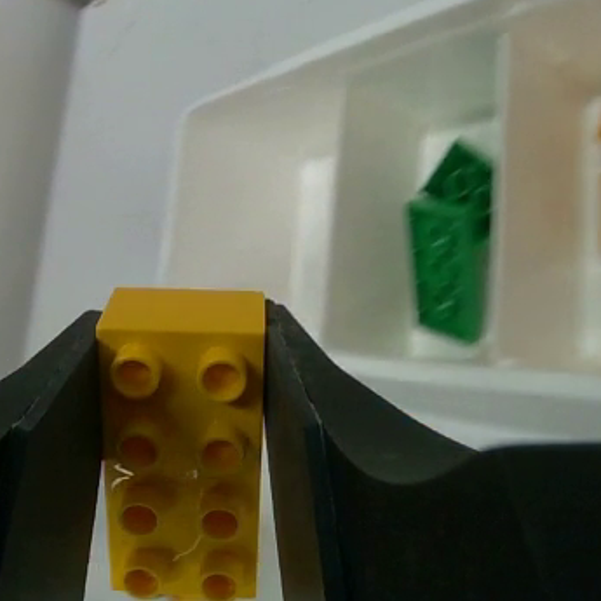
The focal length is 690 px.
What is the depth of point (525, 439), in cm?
29.5
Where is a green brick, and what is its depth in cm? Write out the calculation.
Location: (448, 253)
Edge pixels: (444, 203), (458, 340)
Apparent size = sqrt((458 - 444)^2 + (340 - 203)^2) = 138 px
Real size ≈ 6.3 cm
Depth = focal length * real size / apparent size = 690 * 6.3 / 138 = 31.5 cm
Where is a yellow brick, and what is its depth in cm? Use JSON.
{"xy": [182, 351], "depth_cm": 12.2}
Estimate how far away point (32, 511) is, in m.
0.082
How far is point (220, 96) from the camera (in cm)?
37.6
